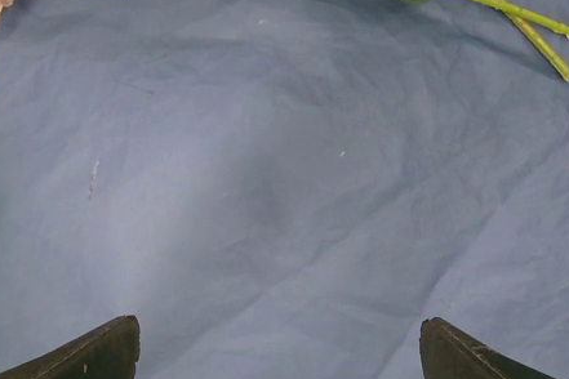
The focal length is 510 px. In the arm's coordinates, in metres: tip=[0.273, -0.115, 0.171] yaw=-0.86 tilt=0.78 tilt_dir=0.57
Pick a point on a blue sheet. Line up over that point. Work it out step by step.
Blue sheet: at (288, 163)
Spot straight below the gripper: (254, 269)
Error right in the picture ≈ 0.021 m
Error up in the picture ≈ 0.063 m
Picture right, in the arm's axes = (cos(yaw), sin(yaw)) = (cos(-0.86), sin(-0.86)) = (0.652, -0.758)
Picture up, in the arm's axes = (-sin(yaw), cos(yaw)) = (0.758, 0.652)
Move = error right * picture right + error up * picture up = 0.021 * (0.652, -0.758) + 0.063 * (0.758, 0.652) = (0.061, 0.025) m
Goal = tip + move = (0.273, -0.115) + (0.061, 0.025) = (0.334, -0.090) m
Length of the move = sqrt(0.061^2 + 0.025^2) = 0.066 m
Lined up already (within 0.02 m)? 0.066 >= 0.02, so no
